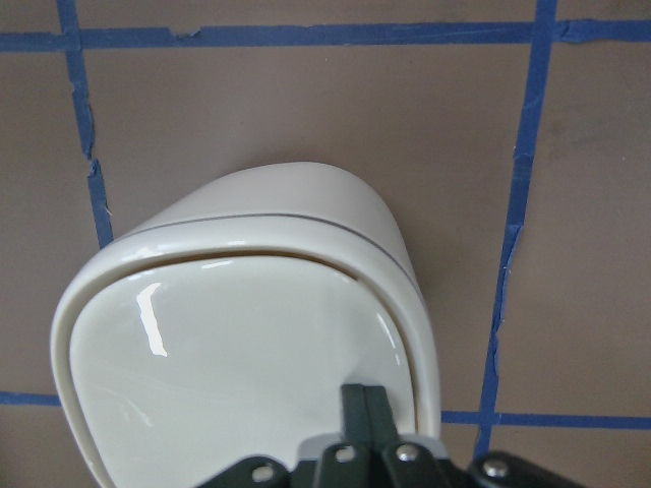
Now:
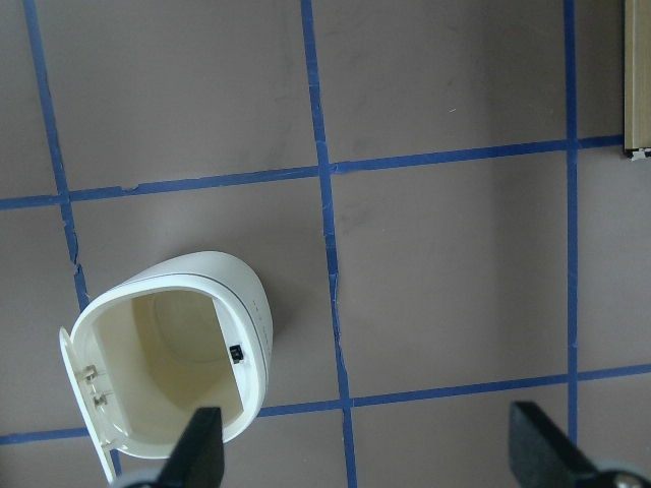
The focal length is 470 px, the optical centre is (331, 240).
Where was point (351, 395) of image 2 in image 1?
[497, 409]
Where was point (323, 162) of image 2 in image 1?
[546, 16]
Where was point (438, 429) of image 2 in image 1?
[617, 470]
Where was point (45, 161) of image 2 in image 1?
out of view
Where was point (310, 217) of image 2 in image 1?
[498, 120]
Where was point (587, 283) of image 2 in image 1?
out of view
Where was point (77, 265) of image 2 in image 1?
[93, 162]
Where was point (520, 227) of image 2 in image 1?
out of view
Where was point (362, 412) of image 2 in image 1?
[509, 433]
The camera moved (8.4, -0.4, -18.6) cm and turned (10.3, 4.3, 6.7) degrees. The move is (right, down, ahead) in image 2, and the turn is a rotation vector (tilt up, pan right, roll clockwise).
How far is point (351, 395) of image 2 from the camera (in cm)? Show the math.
Same point in image 1: (497, 409)
Lens distortion: small
Corrected for the turn = (497, 409) rotated by (-10.3, -4.3, -6.7) degrees = (494, 485)
Disparity in x = 494 - 351 = 143 px
Pixels from centre = 494 - 331 = 163 px
Depth = (focal length · move right - pixels from centre · move ahead) / disparity = (470 · 8.4 - 163 · (-18.6)) / 143 = (3948 - (-3031.8)) / 143 = 6979.8 / 143 = 48.8 cm
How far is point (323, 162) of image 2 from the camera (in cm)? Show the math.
Same point in image 1: (546, 16)
Lens distortion: small
Corrected for the turn = (546, 16) rotated by (-10.3, -4.3, -6.7) degrees = (472, 98)
Disparity in x = 472 - 323 = 149 px
Pixels from centre = 472 - 331 = 141 px
Depth = (focal length · move right - pixels from centre · move ahead) / disparity = (470 · 8.4 - 141 · (-18.6)) / 149 = (3948 - (-2622.6)) / 149 = 6570.6 / 149 = 44.1 cm
